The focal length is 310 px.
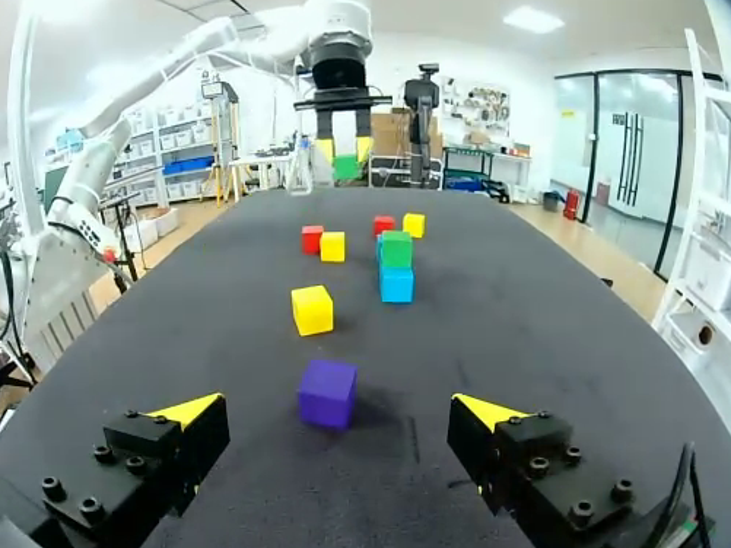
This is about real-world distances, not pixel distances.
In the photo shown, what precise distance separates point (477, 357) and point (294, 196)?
0.644 m

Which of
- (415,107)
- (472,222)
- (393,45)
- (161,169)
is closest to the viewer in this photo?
(472,222)

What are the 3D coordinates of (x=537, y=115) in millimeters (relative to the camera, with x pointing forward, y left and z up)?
(4008, -2851, 2629)

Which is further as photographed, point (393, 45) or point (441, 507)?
point (393, 45)

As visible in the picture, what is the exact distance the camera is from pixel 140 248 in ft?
7.914

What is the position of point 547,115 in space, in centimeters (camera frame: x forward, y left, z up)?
(397.5, -305.3, 266.2)

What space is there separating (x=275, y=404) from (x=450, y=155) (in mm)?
4753

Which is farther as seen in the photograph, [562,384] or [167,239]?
[167,239]

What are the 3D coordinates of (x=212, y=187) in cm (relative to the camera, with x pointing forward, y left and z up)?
(412.6, 228.9, 134.6)

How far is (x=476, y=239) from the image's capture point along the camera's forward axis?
489 millimetres

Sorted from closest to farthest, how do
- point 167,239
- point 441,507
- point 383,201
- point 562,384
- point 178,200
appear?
point 441,507, point 562,384, point 383,201, point 167,239, point 178,200

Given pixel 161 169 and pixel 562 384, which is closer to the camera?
pixel 562 384

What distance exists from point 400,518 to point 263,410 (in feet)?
0.369

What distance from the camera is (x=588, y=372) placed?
0.210 m

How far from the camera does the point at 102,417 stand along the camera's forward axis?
0.482 ft

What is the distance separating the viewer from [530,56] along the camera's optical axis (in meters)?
3.536

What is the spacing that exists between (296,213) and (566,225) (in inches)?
164.63

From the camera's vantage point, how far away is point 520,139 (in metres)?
4.235

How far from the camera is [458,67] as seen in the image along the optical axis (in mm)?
3813

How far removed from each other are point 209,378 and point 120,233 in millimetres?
1498

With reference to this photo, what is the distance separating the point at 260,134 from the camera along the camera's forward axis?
414.7 centimetres

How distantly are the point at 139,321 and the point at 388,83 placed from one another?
4794 millimetres

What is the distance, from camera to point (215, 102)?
3527 mm
